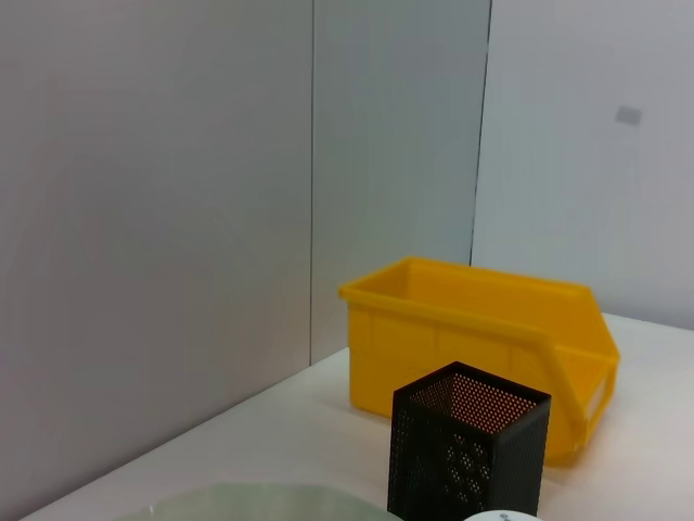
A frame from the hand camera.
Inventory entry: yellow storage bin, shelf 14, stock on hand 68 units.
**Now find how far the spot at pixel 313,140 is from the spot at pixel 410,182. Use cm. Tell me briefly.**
Just about 20.5 centimeters.

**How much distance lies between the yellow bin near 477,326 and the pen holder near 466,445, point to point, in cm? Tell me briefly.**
About 15.8 centimeters, straight-line.

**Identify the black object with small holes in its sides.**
It is a square mesh pen holder.

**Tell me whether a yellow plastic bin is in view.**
Yes, it is.

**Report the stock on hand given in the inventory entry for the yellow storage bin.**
68 units

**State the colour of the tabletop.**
White

